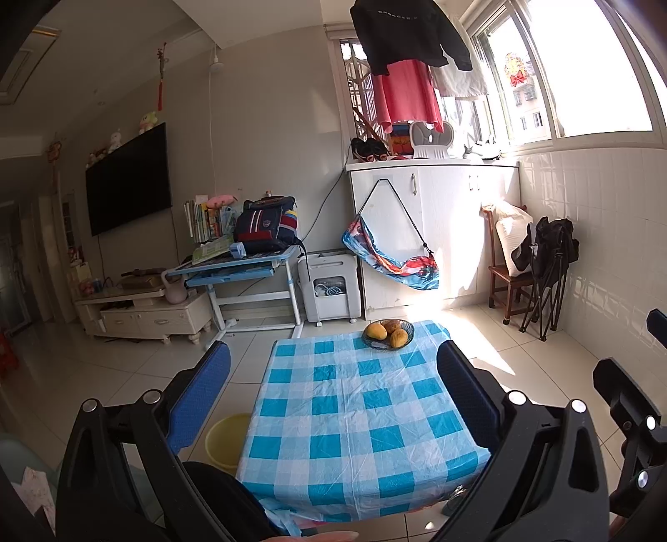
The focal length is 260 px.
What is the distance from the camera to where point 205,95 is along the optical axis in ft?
4.698

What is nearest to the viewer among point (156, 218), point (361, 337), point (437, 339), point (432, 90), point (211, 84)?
point (437, 339)

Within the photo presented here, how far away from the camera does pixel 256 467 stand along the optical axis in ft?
1.094

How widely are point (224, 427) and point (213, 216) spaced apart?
1.371 meters

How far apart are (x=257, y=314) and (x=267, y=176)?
103.1cm

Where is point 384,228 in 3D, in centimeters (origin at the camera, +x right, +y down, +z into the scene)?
(31.0, -24.7, 148.0)

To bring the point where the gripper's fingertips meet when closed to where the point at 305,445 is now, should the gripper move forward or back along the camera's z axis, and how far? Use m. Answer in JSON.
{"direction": "forward", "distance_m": 0.258}

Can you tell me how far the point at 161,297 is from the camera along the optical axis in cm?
164.7

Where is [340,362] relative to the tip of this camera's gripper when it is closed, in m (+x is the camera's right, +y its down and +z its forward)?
(0.022, 0.202, 0.500)

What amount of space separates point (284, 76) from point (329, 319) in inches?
68.60

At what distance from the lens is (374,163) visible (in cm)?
138.1

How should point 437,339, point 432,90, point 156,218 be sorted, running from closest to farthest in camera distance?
point 437,339 < point 432,90 < point 156,218

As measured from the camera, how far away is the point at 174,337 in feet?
5.568

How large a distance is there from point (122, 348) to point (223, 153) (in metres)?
1.778

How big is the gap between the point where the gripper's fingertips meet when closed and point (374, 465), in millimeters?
351

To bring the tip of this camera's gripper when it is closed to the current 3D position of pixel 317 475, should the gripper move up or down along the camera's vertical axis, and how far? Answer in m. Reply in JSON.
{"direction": "down", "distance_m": 0.298}

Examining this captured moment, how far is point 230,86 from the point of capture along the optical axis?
56.06 inches

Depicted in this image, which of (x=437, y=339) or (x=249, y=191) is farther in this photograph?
(x=249, y=191)

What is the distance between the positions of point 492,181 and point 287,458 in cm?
176.9

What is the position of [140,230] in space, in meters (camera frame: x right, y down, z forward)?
(-1.649, -0.345, 1.756)

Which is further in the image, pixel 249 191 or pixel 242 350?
pixel 249 191

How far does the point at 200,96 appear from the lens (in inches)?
56.31

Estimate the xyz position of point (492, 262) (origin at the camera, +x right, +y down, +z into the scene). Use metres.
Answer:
(1.071, -0.055, 1.476)

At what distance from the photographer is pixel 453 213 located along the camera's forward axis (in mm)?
1442

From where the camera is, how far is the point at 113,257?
1.839 meters

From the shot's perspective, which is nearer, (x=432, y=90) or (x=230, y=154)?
(x=432, y=90)

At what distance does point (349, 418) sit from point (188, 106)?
7.122ft
